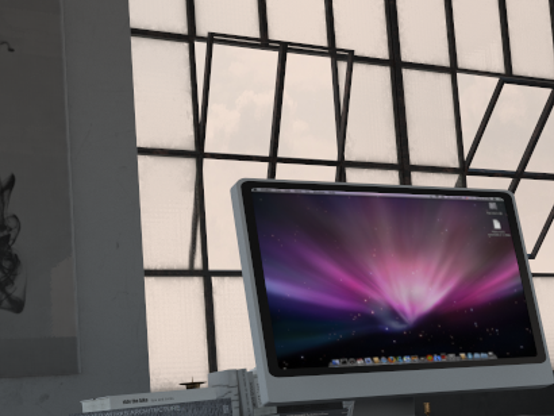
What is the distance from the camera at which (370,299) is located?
2528 millimetres

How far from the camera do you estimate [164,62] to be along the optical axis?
15.1ft

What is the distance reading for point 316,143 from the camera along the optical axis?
4.81m

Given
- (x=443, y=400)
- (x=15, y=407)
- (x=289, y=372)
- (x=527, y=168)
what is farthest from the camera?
(x=527, y=168)

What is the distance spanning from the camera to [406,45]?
16.9 feet

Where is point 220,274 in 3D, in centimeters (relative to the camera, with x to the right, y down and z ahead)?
(-21, 25, 452)

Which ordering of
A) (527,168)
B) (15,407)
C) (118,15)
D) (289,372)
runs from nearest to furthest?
(289,372)
(15,407)
(118,15)
(527,168)

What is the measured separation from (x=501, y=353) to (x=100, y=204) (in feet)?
5.93

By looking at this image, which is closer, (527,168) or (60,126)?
(60,126)

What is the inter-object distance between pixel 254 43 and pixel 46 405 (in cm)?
161

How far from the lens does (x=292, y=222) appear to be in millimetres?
2521

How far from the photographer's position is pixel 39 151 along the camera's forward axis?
13.0 ft

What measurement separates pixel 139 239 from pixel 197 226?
1.61ft

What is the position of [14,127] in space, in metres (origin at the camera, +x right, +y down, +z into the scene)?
(-0.82, -0.25, 3.95)

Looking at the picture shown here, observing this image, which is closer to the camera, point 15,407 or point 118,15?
point 15,407

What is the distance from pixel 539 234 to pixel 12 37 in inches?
106

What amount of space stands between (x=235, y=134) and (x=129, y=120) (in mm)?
610

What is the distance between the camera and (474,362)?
2577 millimetres

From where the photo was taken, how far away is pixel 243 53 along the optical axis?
4.61 metres

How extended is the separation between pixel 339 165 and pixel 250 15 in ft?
2.24

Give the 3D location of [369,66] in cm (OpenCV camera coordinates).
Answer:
(39, -59, 504)

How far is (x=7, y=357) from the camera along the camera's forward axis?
3.78 meters

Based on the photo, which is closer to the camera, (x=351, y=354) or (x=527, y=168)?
(x=351, y=354)
